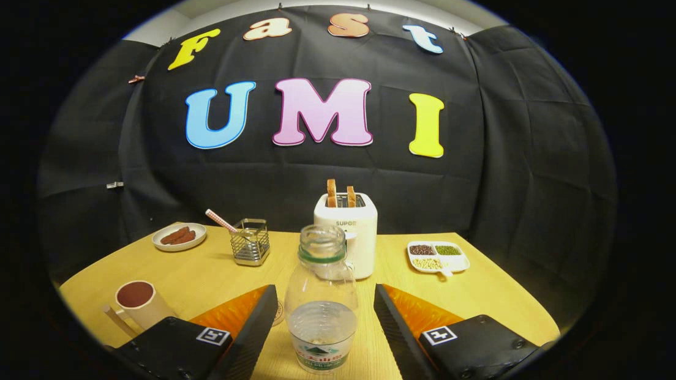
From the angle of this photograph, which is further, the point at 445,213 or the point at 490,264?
the point at 445,213

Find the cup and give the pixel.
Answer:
(138, 303)

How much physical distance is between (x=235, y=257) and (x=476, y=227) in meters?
0.976

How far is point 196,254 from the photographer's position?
0.417 m

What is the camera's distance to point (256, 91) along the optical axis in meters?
0.604

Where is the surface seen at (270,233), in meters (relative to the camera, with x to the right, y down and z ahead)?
(-0.220, 0.161, 0.618)

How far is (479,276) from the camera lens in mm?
327

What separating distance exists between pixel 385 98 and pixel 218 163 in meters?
0.661

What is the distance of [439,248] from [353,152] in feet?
1.420

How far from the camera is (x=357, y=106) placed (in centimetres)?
63.5

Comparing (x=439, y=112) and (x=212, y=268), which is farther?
(x=439, y=112)

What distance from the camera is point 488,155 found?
2.311 ft

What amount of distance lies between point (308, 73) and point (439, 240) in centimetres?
78.0

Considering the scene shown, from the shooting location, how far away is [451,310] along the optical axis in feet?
0.784

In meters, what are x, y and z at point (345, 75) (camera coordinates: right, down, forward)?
(0.033, -0.481, 0.618)

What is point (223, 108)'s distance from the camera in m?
0.603

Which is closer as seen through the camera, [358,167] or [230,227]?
[230,227]

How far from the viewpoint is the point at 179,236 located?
46.8 cm

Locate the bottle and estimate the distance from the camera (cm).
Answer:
[321, 300], 10.6 cm
